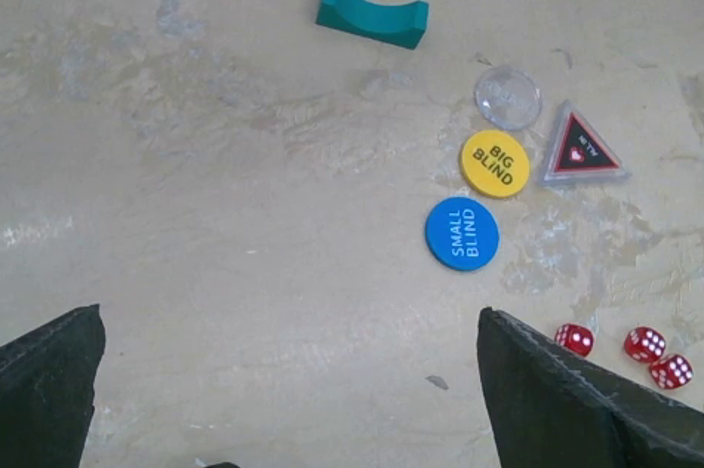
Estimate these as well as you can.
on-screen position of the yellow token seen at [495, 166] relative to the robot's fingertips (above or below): above
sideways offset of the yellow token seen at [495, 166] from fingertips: right: 0.127 m
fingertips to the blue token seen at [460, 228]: 0.287 m
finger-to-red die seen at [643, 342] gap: 0.339 m
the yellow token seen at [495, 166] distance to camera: 0.439 m
